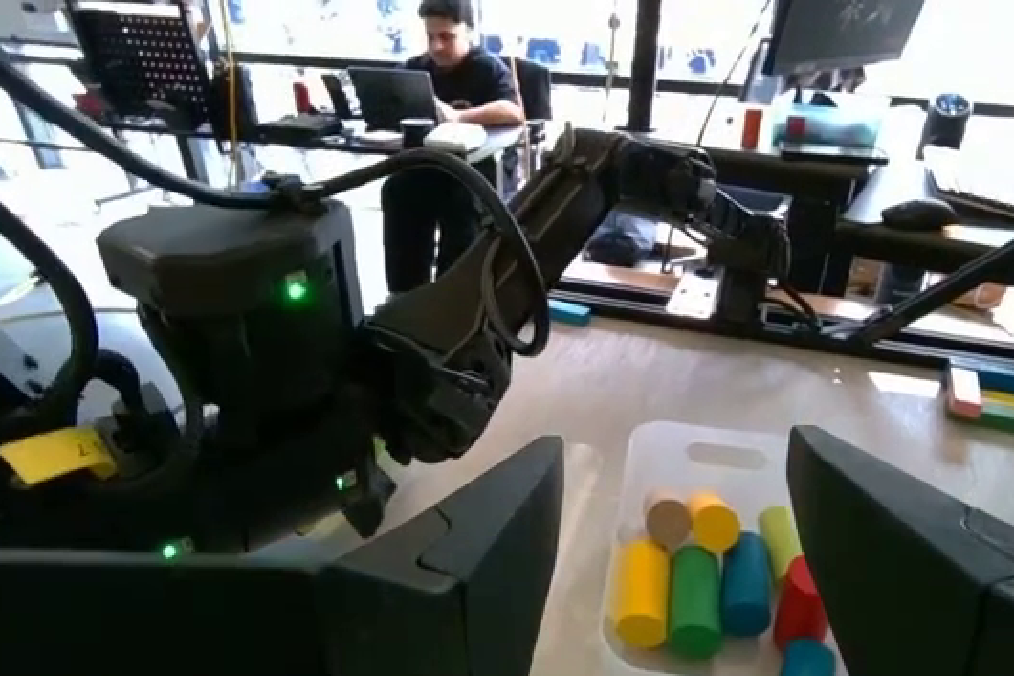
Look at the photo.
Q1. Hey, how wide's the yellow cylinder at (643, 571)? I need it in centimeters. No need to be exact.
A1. 3 centimeters

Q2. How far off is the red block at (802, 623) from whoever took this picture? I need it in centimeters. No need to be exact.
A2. 34 centimeters

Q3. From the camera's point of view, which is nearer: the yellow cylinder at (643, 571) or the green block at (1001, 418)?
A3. the yellow cylinder

